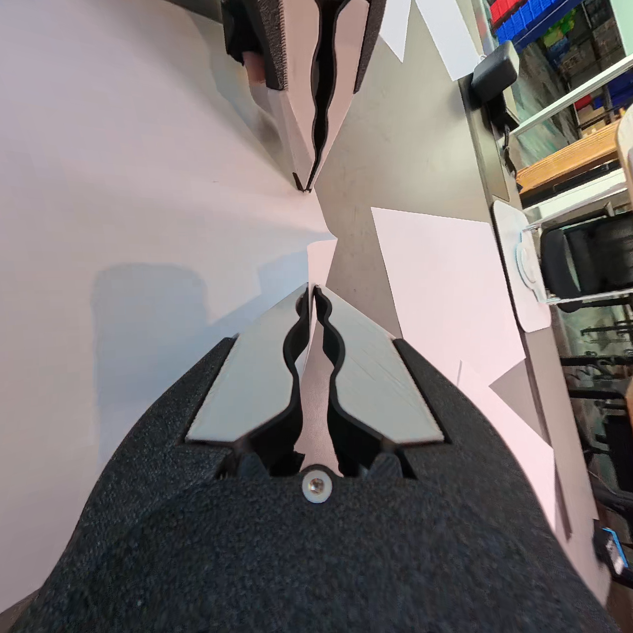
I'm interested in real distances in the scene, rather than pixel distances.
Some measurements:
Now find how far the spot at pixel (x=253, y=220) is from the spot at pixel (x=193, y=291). 6.4 centimeters
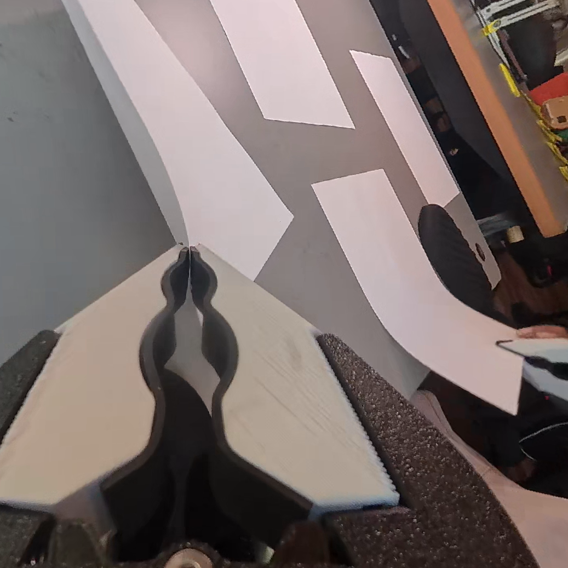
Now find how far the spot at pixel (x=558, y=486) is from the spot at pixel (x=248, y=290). 65.0 centimeters
